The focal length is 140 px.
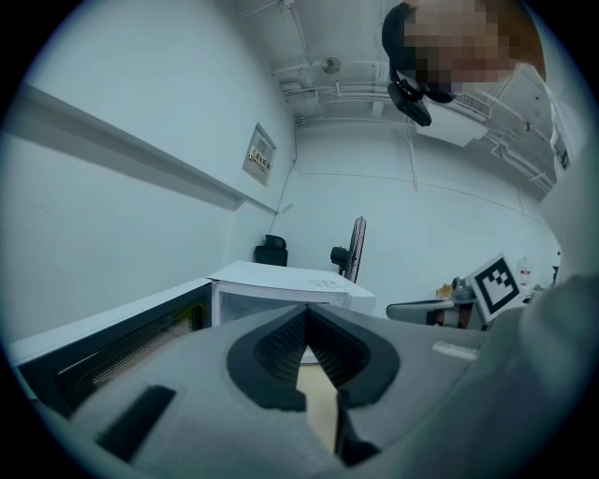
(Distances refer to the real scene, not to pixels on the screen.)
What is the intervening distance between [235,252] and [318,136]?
2.03 m

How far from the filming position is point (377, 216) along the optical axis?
1.62 m

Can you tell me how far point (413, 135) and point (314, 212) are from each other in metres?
1.96

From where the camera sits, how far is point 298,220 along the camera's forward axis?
6.220 ft

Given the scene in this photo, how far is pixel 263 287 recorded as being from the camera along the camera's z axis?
31.3 cm

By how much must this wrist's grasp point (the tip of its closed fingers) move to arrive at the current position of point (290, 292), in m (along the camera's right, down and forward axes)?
(-0.036, 0.077, 0.214)

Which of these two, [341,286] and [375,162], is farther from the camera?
[375,162]

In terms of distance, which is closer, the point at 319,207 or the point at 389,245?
the point at 389,245

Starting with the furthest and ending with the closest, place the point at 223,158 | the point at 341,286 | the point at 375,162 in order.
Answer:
the point at 375,162 → the point at 223,158 → the point at 341,286

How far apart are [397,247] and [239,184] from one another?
1.85m

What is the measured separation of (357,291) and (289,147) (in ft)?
6.96

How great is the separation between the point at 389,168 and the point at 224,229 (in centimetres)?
212.1

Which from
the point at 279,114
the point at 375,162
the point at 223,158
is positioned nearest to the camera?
the point at 223,158

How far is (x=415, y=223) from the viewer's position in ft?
4.89

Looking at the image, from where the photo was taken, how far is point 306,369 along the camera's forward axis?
0.33m

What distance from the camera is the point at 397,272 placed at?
1510 millimetres

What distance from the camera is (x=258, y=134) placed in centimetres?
125.8

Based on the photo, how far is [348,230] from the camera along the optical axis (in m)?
1.71

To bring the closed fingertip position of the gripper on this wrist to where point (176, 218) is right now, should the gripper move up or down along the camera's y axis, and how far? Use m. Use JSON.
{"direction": "up", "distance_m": 0.187}

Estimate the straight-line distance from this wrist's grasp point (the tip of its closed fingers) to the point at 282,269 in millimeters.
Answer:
431

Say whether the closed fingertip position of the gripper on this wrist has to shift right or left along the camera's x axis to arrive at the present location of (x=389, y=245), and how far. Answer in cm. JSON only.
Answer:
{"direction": "right", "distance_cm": 105.8}

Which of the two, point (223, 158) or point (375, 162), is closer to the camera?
point (223, 158)

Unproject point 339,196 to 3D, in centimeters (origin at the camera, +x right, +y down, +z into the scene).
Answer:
(48.4, -53.7, 177.5)

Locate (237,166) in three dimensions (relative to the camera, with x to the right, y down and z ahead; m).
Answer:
(-0.549, -0.609, 1.059)

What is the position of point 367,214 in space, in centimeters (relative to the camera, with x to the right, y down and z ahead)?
(81.3, -29.1, 166.1)

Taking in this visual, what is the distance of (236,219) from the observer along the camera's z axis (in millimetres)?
1307

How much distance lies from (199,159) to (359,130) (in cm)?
212.9
